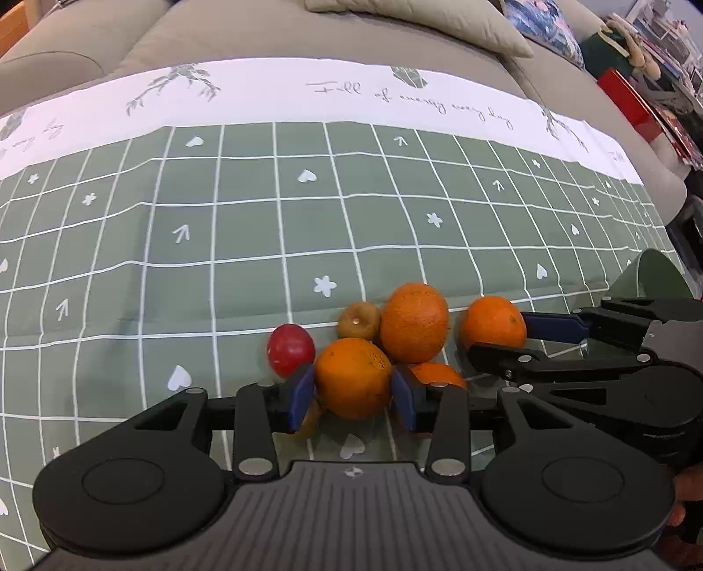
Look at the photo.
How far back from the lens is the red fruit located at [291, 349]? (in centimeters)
16.7 cm

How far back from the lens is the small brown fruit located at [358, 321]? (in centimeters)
18.3 cm

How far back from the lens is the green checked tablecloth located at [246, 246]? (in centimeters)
20.7 cm

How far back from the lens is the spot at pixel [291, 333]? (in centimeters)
17.1 cm

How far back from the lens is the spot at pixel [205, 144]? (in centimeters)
23.7 cm

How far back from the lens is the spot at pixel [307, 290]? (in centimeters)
20.3 cm

